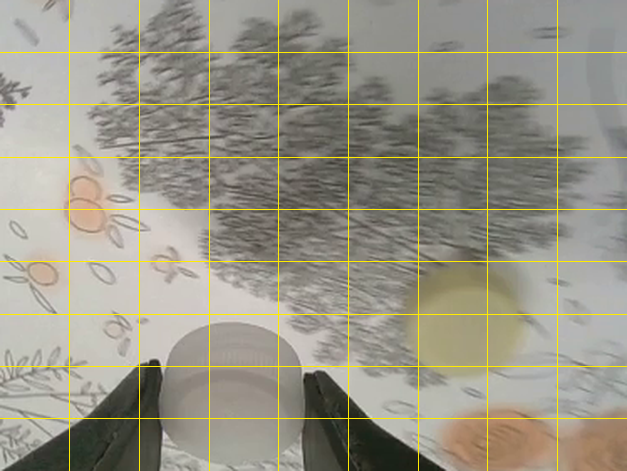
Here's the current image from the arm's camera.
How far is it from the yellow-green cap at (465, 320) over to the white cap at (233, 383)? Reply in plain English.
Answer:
My estimate is 72 millimeters.
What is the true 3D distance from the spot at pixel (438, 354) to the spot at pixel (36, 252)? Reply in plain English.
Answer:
Straight line: 115 millimeters.
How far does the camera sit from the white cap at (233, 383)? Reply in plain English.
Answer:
That's 129 millimeters.
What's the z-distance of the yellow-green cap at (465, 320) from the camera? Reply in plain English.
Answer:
175 millimeters, roughly.
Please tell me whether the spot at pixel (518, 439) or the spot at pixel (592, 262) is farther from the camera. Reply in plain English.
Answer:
Farther: the spot at pixel (518, 439)
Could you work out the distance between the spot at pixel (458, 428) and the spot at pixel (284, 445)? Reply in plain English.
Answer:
87 millimeters
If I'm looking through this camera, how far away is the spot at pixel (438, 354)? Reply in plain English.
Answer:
Roughly 180 millimeters.
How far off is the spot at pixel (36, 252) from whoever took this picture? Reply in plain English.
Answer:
About 178 millimeters from the camera.
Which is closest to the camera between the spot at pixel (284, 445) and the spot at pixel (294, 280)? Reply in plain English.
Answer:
It's the spot at pixel (284, 445).
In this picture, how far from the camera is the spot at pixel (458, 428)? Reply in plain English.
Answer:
It's about 205 millimeters away.
